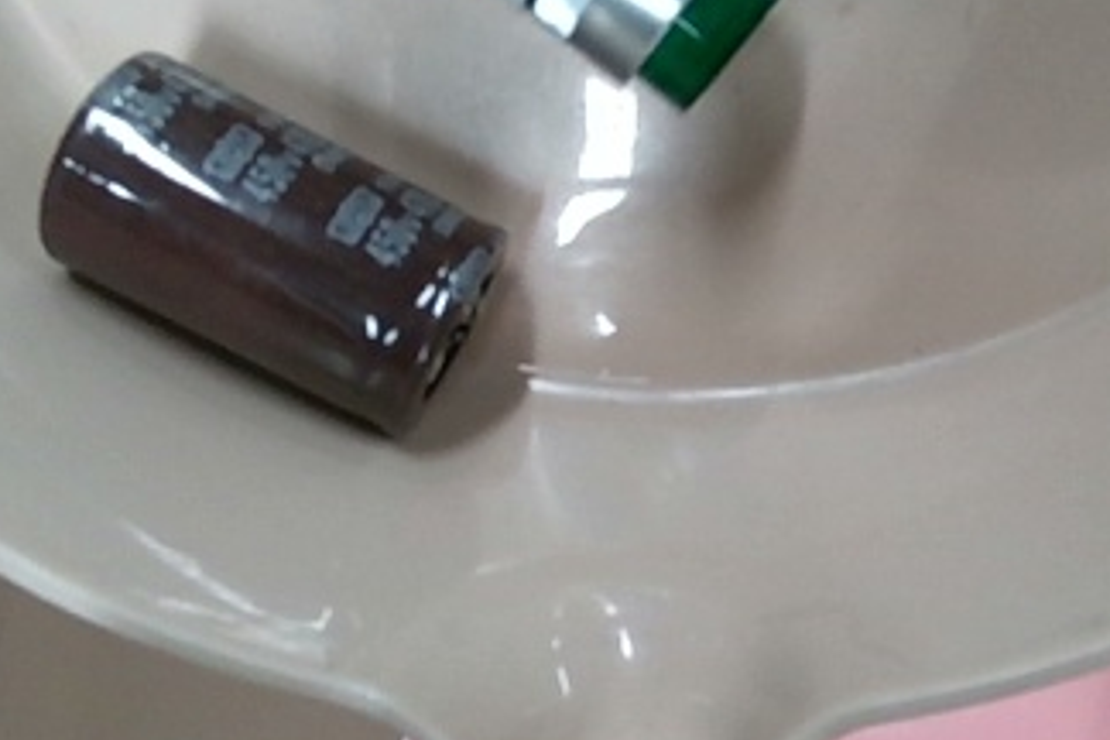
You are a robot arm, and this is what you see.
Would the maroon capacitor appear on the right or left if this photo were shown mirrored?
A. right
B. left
A. right
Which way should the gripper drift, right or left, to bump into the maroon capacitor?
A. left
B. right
A. left
